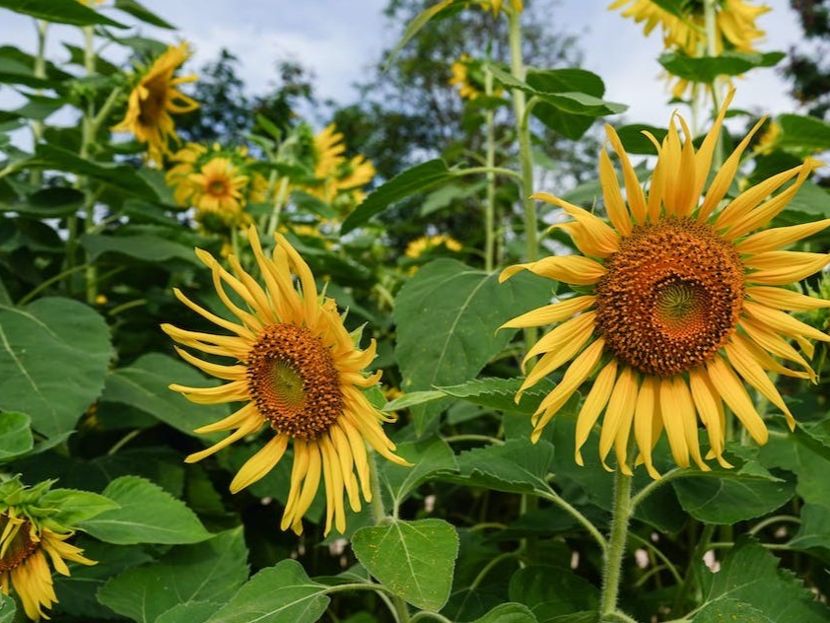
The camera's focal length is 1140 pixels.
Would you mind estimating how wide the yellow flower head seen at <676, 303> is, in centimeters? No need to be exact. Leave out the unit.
21
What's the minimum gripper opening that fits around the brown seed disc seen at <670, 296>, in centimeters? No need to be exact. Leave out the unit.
9
